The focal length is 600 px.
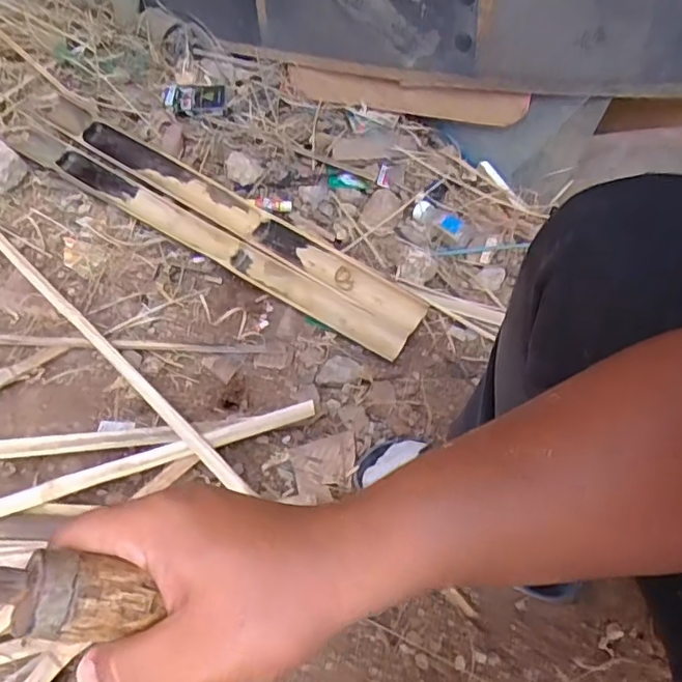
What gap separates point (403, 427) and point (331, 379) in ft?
0.381

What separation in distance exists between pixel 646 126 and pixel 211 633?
920 millimetres

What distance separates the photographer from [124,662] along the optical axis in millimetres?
222

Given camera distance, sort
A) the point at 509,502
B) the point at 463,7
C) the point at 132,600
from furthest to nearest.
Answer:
the point at 463,7 → the point at 509,502 → the point at 132,600

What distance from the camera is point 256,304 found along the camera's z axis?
893 mm

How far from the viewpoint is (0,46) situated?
3.770 feet

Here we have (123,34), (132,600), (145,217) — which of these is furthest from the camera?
(123,34)

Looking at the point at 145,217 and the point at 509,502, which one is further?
the point at 145,217

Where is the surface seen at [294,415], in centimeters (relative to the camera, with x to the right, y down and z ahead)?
(-5.6, 9.1, 73.8)

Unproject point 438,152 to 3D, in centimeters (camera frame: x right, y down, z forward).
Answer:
(16.4, -31.4, 100.9)

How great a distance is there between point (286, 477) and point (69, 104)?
79.4 cm

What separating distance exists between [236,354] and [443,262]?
0.344 metres

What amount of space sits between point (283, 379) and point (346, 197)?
34.1 cm

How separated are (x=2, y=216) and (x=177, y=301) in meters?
0.372

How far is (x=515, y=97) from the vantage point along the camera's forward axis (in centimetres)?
89.2

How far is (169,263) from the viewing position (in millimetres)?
946

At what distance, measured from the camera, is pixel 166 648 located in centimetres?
21.8

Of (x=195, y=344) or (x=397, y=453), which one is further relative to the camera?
(x=195, y=344)

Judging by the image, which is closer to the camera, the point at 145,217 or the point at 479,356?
the point at 479,356

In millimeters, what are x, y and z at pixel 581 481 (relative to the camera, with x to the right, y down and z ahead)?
(101, 59, 252)

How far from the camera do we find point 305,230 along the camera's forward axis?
97.9 centimetres

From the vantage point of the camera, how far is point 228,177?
1.020m

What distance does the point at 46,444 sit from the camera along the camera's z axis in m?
0.724
